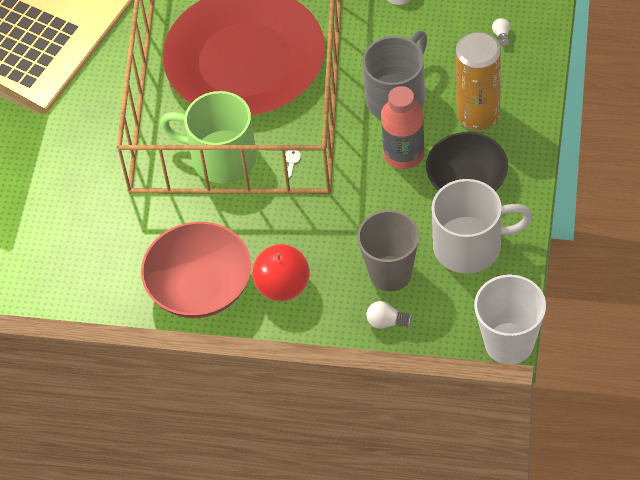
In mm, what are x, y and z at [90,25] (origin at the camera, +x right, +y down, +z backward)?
(-294, -275, -2703)

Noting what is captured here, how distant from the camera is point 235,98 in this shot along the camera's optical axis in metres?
2.543

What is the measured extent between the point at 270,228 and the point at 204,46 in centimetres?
29.2

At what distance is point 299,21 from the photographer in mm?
2681

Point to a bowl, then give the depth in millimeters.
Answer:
(467, 160), 2561 millimeters

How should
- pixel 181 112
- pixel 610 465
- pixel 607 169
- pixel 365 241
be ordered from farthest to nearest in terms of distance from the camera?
1. pixel 607 169
2. pixel 610 465
3. pixel 181 112
4. pixel 365 241

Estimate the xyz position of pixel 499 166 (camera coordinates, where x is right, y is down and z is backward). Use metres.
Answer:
(0.216, -0.089, -2.541)

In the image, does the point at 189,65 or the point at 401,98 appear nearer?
the point at 401,98

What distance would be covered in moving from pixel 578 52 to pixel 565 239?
1.699ft

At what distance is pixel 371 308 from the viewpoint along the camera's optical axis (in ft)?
7.961

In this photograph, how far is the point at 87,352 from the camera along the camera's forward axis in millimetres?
1998

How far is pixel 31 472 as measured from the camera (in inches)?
88.29

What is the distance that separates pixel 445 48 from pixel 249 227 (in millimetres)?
356

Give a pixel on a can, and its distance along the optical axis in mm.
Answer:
[478, 81], 2501 mm

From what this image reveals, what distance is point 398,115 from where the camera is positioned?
248.9 centimetres

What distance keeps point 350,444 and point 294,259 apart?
404 millimetres

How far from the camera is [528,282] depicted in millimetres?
2367

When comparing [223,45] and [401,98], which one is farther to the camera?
[223,45]

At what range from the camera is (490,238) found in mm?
2432
